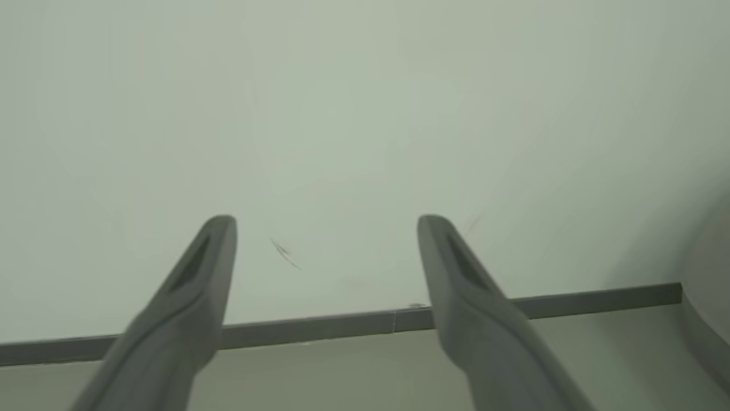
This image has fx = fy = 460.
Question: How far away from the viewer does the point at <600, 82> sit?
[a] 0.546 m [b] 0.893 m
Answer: [a]

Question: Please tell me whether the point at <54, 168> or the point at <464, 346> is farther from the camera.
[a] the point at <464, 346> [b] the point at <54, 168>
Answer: [b]

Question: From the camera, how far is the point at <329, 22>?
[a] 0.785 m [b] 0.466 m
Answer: [b]

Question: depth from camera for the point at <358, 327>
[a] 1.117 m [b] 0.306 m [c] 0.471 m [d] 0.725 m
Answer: [d]

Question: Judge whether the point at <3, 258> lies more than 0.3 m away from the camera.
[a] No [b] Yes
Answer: [b]

